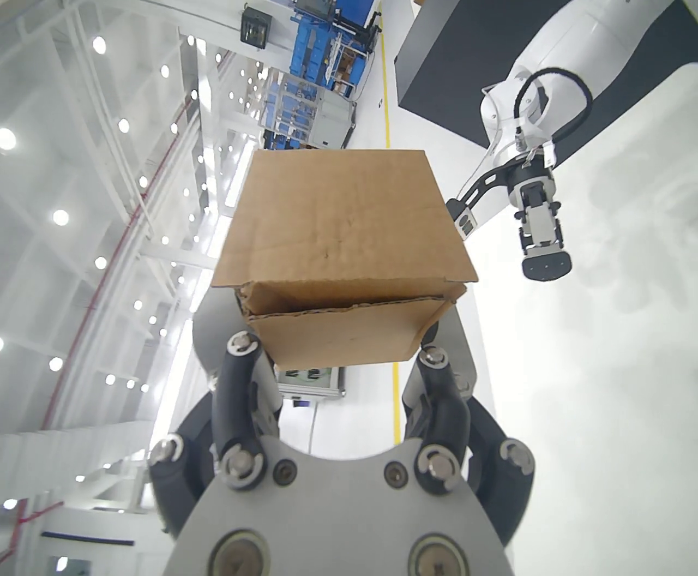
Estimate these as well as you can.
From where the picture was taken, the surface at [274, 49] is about 5662 mm away.
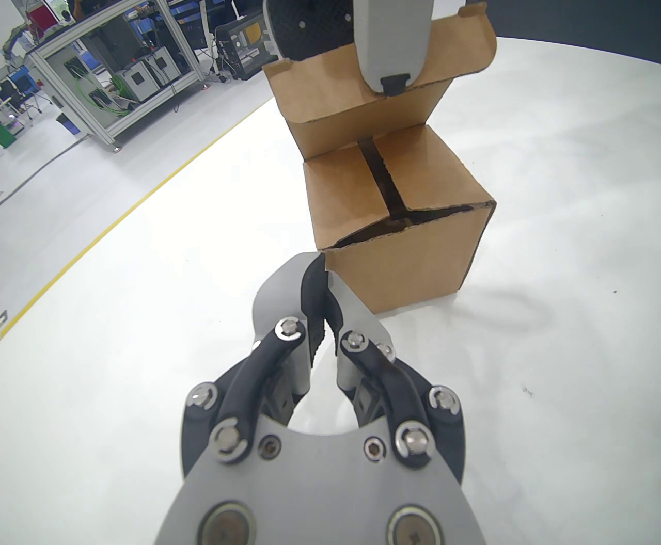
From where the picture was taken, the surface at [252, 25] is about 2212 mm away.
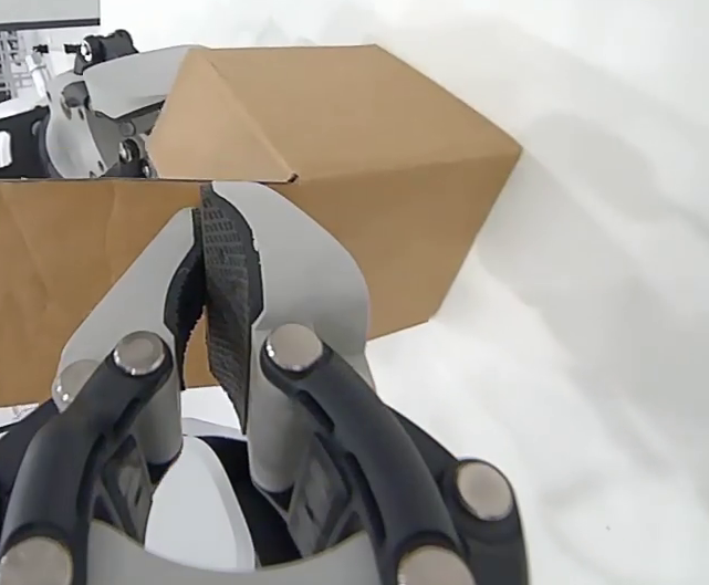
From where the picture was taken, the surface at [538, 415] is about 192 mm away.
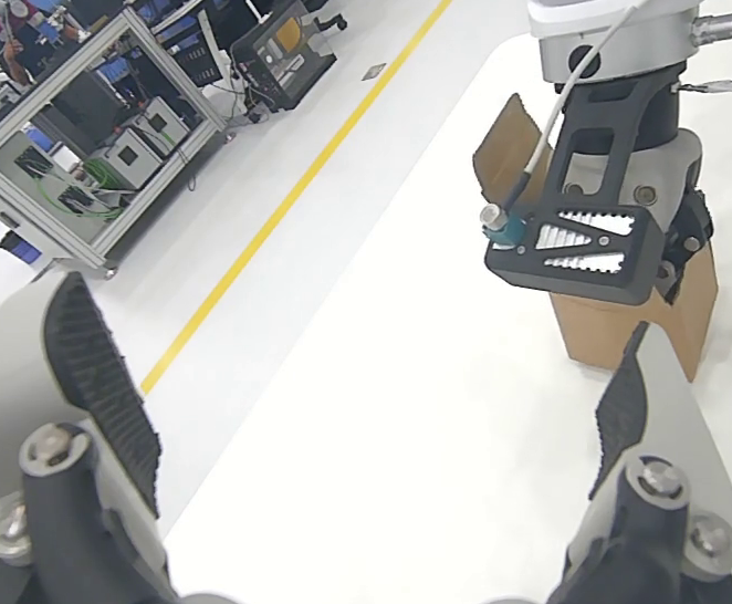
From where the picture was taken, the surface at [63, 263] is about 3504 mm away.
